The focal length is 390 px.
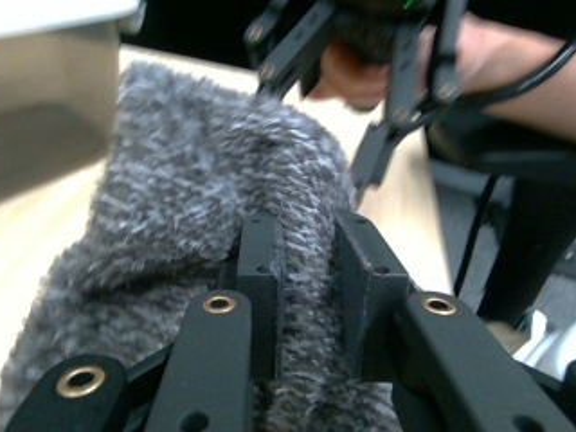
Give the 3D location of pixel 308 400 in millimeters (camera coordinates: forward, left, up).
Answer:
(84, -4, -40)

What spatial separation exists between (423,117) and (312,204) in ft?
0.340

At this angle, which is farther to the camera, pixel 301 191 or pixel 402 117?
pixel 402 117

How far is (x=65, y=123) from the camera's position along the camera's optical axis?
0.282 metres

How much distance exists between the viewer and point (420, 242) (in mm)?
318

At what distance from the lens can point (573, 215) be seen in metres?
0.427

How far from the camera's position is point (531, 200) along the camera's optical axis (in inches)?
16.83

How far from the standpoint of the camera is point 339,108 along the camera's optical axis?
0.469 metres

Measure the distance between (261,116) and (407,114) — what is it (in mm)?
93

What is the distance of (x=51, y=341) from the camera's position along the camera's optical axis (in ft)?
0.271

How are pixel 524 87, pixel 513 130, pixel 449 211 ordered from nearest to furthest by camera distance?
pixel 524 87 < pixel 513 130 < pixel 449 211

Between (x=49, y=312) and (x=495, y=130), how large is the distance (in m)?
0.378

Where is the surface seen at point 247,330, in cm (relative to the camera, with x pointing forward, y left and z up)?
(6.1, 0.6, -1.8)

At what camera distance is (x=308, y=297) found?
0.089 meters

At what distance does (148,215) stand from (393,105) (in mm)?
120

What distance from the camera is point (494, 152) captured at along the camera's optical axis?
336 mm

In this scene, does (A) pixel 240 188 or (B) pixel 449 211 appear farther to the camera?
(B) pixel 449 211
